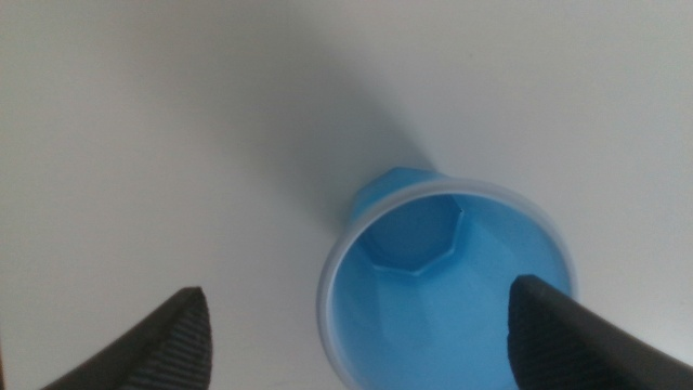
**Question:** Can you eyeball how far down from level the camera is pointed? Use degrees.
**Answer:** 78 degrees

